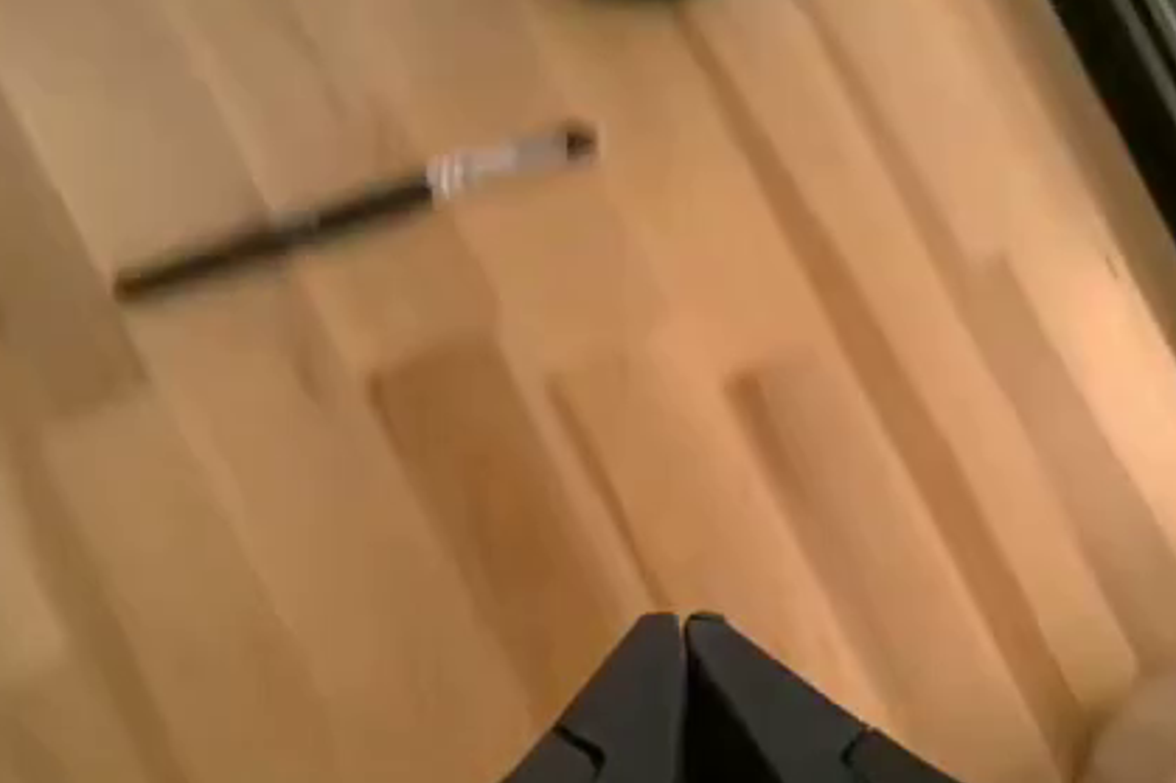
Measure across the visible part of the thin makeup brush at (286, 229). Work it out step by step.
Physical size ≈ 13.4 cm
Edges: (116, 284), (592, 132)
Size in pixels = sqrt((592 - 116)^2 + (284 - 132)^2) = 500 px
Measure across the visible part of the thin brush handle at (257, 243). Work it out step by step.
Physical size ≈ 8.4 cm
Edges: (115, 289), (430, 189)
Size in pixels = sqrt((430 - 115)^2 + (289 - 189)^2) = 330 px
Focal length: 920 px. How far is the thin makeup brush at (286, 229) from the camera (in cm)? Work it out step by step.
Depth = focal length * physical size / size in pixels = 920 * 13.4 / 500 = 24.7 cm
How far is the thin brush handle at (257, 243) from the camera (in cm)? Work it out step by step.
Depth = focal length * physical size / size in pixels = 920 * 8.4 / 330 = 23.4 cm
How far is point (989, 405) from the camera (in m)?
0.289
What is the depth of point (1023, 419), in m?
0.292
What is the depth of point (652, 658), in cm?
9.1
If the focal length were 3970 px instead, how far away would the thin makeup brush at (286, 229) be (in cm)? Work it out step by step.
Depth = focal length * physical size / size in pixels = 3970 * 13.4 / 500 = 106.4 cm
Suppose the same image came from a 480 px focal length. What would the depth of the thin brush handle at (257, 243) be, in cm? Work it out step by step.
Depth = focal length * physical size / size in pixels = 480 * 8.4 / 330 = 12.2 cm
